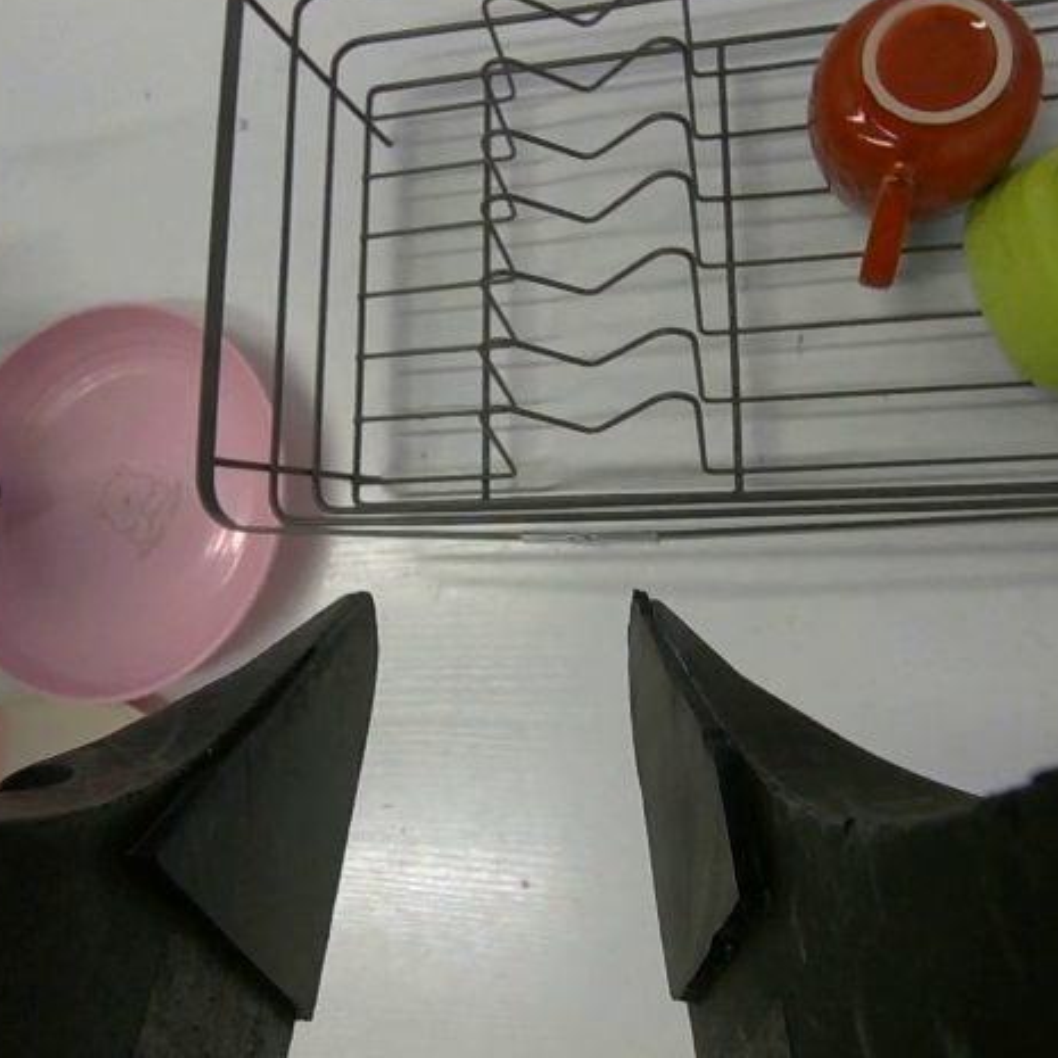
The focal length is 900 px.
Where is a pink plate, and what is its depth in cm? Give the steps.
Pixel: (94, 581)
Edge pixels: (32, 339), (152, 690)
Size in pixels = √((152 − 32)² + (690 − 339)²) = 371 px
Physical size ≈ 19.5 cm
Distance from the camera = focal length × physical size ÷ size in pixels = 900 × 19.5 ÷ 371 = 47.3 cm
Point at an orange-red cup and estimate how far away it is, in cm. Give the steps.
Pixel: (929, 80)
Edge pixels: (833, 41), (981, 189)
Size in pixels = √((981 − 833)² + (189 − 41)²) = 209 px
Physical size ≈ 7.9 cm
Distance from the camera = focal length × physical size ÷ size in pixels = 900 × 7.9 ÷ 209 = 34.0 cm
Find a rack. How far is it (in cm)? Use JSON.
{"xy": [499, 249], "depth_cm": 43.4}
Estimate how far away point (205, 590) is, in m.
0.44
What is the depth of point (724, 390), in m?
0.40
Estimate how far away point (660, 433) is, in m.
0.40
